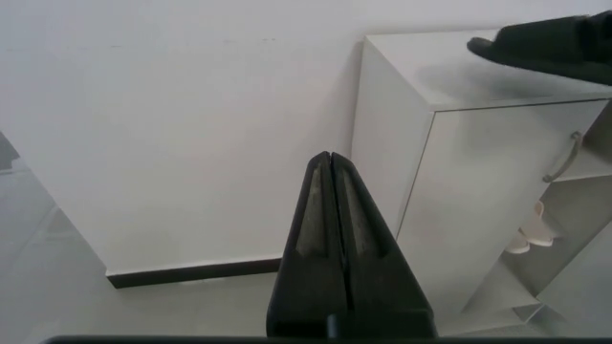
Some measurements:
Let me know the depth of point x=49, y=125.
0.592 m
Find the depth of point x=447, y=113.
0.385 m
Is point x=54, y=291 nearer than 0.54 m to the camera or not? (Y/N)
N
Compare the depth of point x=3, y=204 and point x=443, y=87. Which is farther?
point x=3, y=204
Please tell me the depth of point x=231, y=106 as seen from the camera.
0.622 m
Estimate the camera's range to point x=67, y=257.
1.022 m
